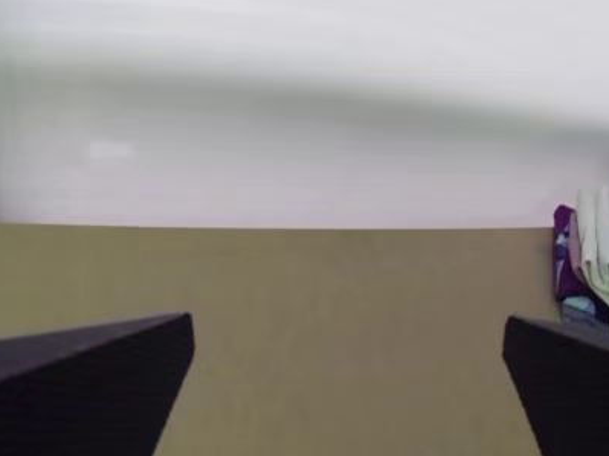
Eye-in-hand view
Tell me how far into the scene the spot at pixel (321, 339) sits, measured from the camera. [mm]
around 536 millimeters
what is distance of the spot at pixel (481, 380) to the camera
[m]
around 0.565 meters
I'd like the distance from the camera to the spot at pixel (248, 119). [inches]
around 20.6 inches
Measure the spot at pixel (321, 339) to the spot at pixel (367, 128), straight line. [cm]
around 23.4 centimeters
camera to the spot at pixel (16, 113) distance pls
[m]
around 0.439 meters
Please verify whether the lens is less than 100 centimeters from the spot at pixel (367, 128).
yes
